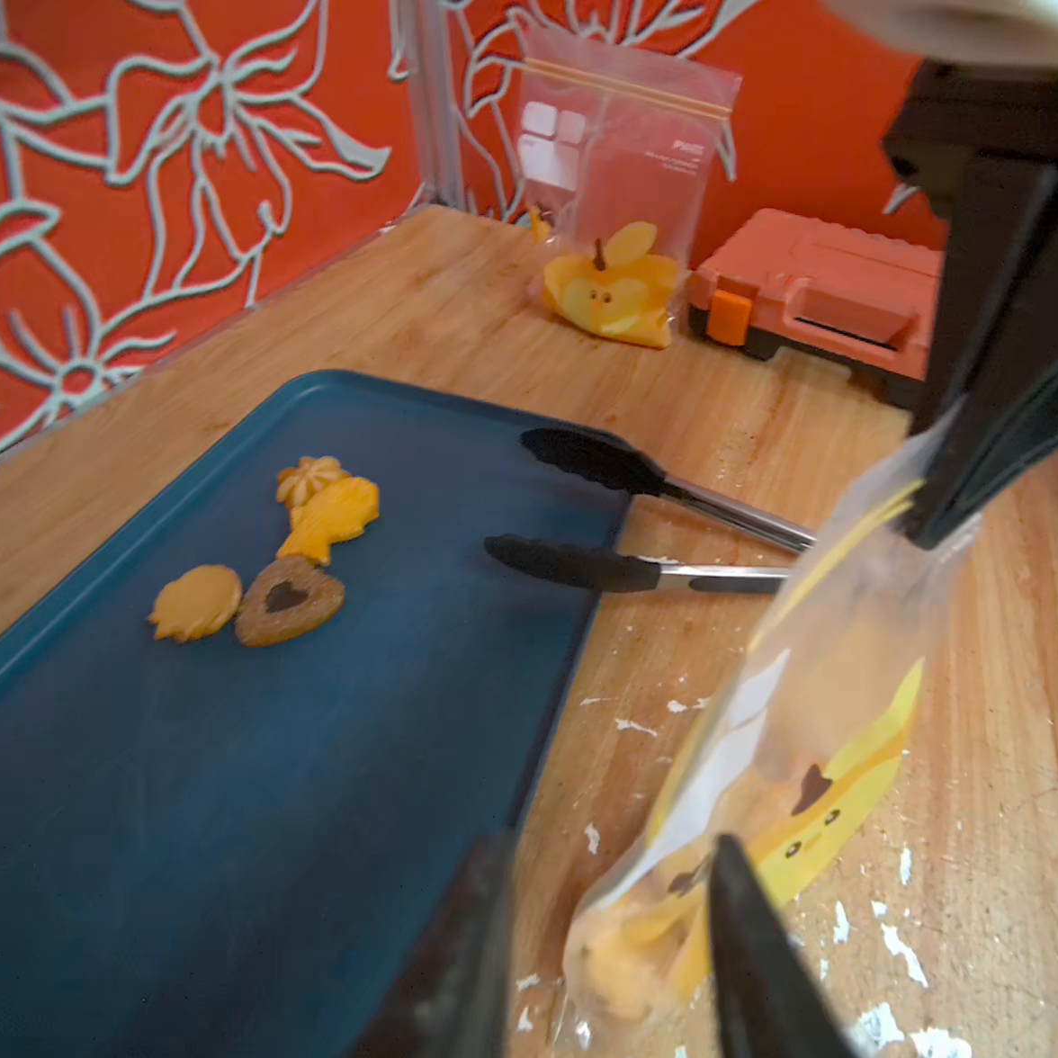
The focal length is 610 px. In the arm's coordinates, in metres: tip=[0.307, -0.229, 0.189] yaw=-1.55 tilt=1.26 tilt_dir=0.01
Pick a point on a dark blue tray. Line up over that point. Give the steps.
Dark blue tray: pixel (19, 795)
Where the gripper would land: (596, 1041)
Offset right in the image ≈ -0.245 m
Offset up in the image ≈ 0.075 m
Image right, in the arm's axes = (cos(yaw), sin(yaw)) = (cos(-1.55), sin(-1.55)) = (0.021, -1.000)
Image up, in the arm's axes = (-sin(yaw), cos(yaw)) = (1.000, 0.021)
Move = offset right × image right + offset up × image up = -0.245 × (0.021, -1.000) + 0.075 × (1.000, 0.021) = (0.070, 0.247) m
Goal = tip + move = (0.307, -0.229) + (0.070, 0.247) = (0.377, 0.018) m
Distance to move = √(0.070² + 0.247²) = 0.257 m
Lined up before the move (within 0.02 m)? 0.257 ≥ 0.02, so no
